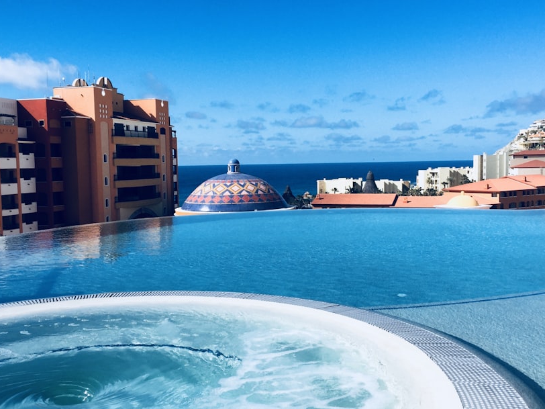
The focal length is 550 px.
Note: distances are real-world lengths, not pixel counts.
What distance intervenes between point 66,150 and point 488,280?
86.4 feet

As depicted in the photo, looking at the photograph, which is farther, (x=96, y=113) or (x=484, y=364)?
(x=96, y=113)

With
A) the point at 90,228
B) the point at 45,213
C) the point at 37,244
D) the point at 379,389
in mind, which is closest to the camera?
the point at 379,389

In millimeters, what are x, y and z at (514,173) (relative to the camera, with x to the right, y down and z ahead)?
(25398, -3236, 57807)

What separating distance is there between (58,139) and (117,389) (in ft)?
89.3

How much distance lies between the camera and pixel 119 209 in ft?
109

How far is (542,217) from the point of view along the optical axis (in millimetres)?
19173

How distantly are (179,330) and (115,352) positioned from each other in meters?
1.02

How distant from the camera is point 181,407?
581cm

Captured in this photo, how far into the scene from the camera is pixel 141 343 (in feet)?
24.7

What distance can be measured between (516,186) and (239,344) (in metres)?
41.4

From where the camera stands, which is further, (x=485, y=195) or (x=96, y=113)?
(x=485, y=195)

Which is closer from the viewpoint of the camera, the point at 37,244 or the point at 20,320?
the point at 20,320

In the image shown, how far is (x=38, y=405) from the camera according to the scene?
233 inches

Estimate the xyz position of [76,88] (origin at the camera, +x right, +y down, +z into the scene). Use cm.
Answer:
(-1124, -664, 3160)

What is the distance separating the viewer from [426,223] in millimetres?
19005

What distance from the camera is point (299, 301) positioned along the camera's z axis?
855 centimetres

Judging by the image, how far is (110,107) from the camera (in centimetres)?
3265

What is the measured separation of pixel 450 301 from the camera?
344 inches

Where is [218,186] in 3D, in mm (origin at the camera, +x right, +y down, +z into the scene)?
(-2868, -959, 29246)

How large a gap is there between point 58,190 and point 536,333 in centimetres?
2870

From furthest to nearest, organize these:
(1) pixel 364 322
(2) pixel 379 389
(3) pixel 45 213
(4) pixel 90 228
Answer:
(3) pixel 45 213 > (4) pixel 90 228 > (1) pixel 364 322 > (2) pixel 379 389

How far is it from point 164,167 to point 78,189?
23.6 feet
